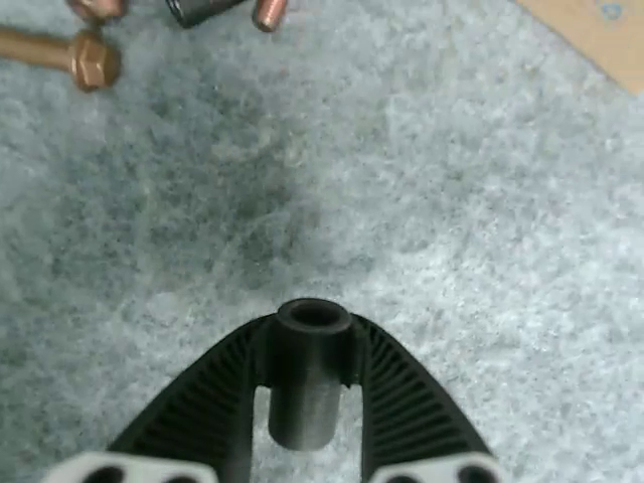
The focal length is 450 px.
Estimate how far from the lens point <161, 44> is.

It's about 167 millimetres away.

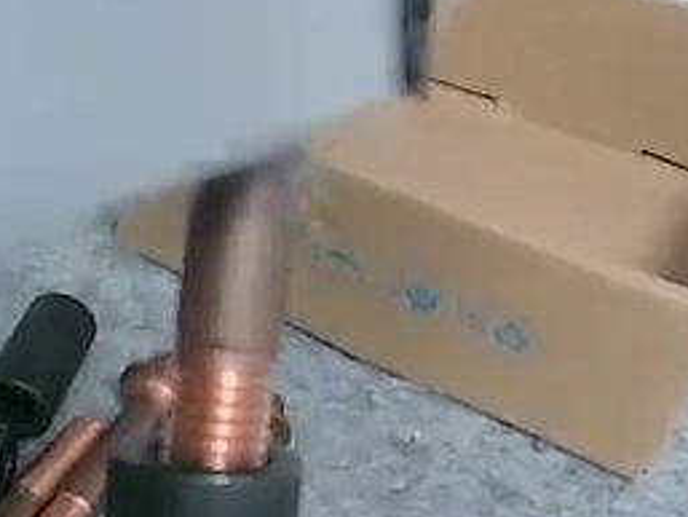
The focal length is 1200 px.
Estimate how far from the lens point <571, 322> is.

It's about 269 millimetres away.

